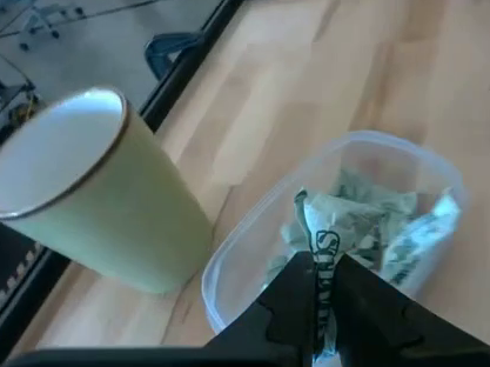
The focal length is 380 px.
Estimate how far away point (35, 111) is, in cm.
256.0
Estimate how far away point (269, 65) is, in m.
0.40
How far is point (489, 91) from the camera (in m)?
0.28
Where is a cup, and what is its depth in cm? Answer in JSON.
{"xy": [81, 186], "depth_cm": 18.1}
